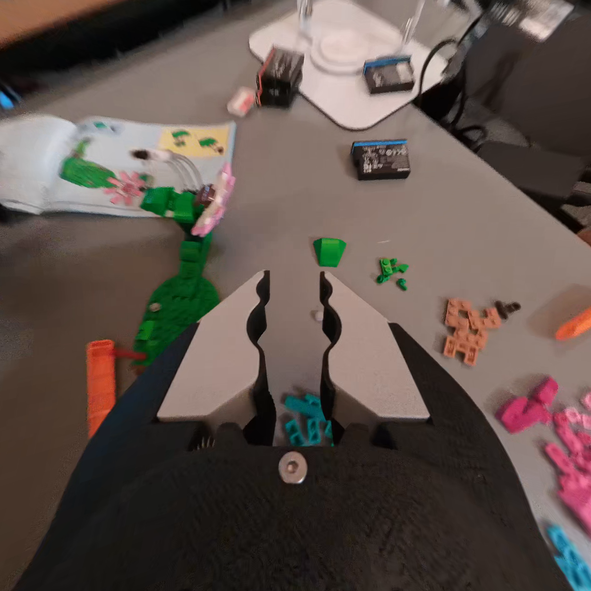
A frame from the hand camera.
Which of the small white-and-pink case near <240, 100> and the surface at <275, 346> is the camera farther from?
As for the small white-and-pink case near <240, 100> and the surface at <275, 346>, the farther away is the small white-and-pink case near <240, 100>.

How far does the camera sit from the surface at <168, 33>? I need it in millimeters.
The distance from the camera to the surface at <168, 33> is 372 mm.

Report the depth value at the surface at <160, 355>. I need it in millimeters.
The surface at <160, 355> sits 81 mm from the camera.

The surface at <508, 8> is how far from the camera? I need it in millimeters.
The surface at <508, 8> appears at a camera distance of 274 mm.

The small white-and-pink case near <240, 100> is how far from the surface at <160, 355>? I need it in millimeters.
As the crow flies, the surface at <160, 355> to the small white-and-pink case near <240, 100> is 323 mm.

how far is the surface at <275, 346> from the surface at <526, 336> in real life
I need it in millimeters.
The Euclidean distance from the surface at <526, 336> to the surface at <275, 346> measures 206 mm.

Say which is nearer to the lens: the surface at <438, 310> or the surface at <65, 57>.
Out of the surface at <438, 310> and the surface at <65, 57>, closest to the camera is the surface at <438, 310>.

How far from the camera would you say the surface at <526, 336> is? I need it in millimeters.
The distance between the lens and the surface at <526, 336> is 203 mm.

